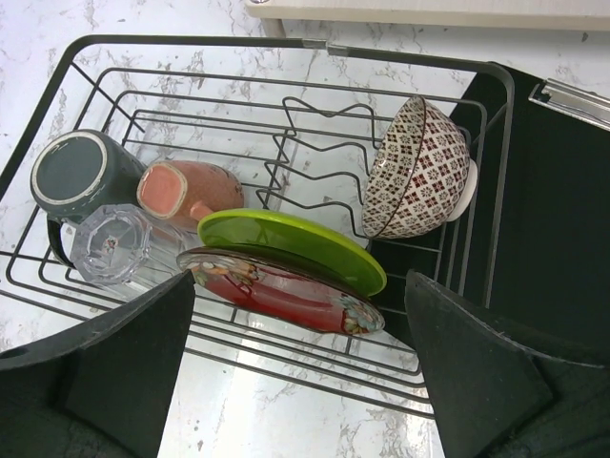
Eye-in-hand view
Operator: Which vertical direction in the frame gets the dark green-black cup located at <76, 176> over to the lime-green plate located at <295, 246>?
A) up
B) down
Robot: B) down
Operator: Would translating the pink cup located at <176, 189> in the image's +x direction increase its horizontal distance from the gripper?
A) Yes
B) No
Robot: B) No
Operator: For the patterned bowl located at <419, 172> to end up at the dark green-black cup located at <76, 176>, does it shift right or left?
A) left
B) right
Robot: A) left
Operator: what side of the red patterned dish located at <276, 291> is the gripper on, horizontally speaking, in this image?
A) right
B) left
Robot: A) right
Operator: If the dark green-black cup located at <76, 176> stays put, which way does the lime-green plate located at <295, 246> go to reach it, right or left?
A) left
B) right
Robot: A) left
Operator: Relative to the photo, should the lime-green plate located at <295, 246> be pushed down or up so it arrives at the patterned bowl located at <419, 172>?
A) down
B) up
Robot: B) up
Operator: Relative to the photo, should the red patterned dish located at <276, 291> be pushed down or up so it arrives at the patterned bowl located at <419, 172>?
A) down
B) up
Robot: B) up
